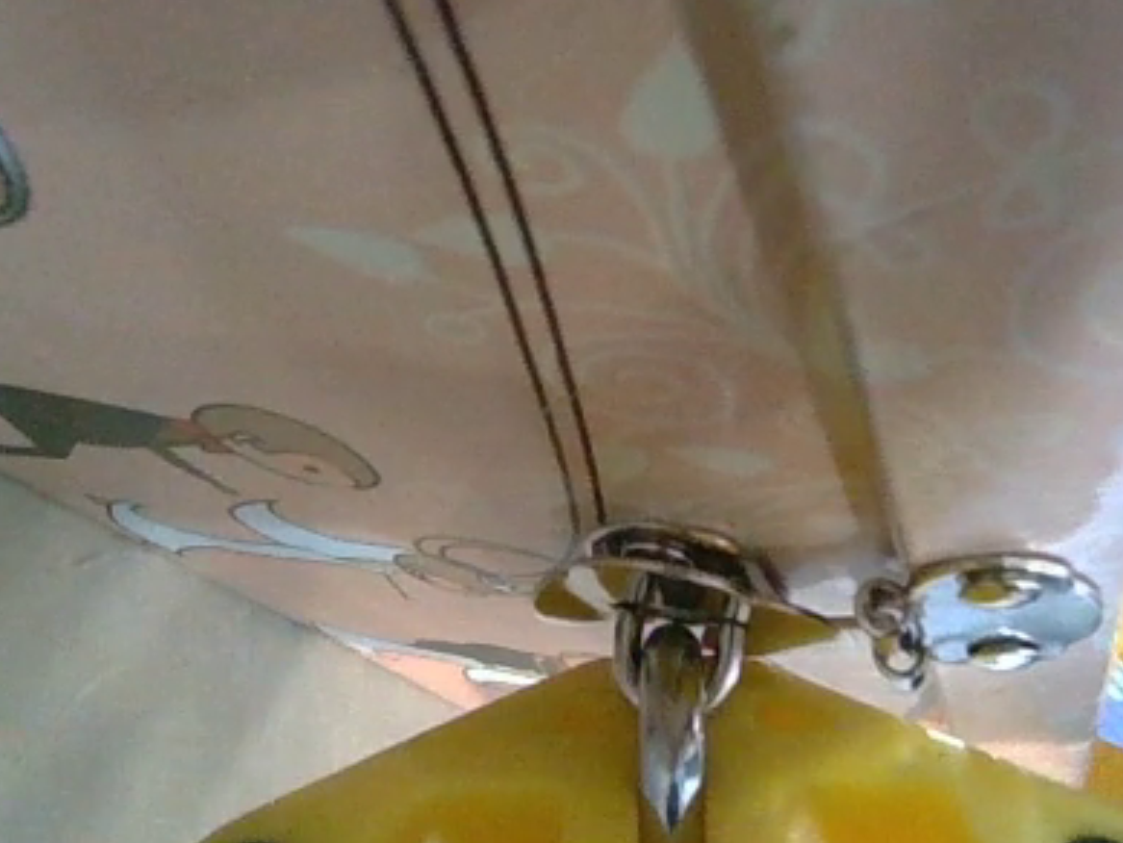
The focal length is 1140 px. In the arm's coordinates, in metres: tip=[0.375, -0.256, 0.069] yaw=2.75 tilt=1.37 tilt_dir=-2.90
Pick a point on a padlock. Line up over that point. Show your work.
Padlock: at (674, 700)
Where the gripper would land: (149, 699)
Offset right in the image ~ -0.021 m (as if seen from straight overhead; perspective puts the point's pixel right of the landing spot)
Offset up in the image ~ 0.006 m
Image right, in the arm's axes = (cos(yaw), sin(yaw)) = (cos(2.75), sin(2.75)) = (-0.924, 0.382)
Image up, in the arm's axes = (-sin(yaw), cos(yaw)) = (-0.382, -0.924)
Move = offset right * image right + offset up * image up = -0.021 * (-0.924, 0.382) + 0.006 * (-0.382, -0.924) = (0.017, -0.014) m
New position = tip + move = (0.375, -0.256) + (0.017, -0.014) = (0.392, -0.270) m
Length of the move = sqrt(0.017**2 + (-0.014)**2) = 0.022 m
Lined up to begin with (within 0.02 m)? 0.022 >= 0.02, so no
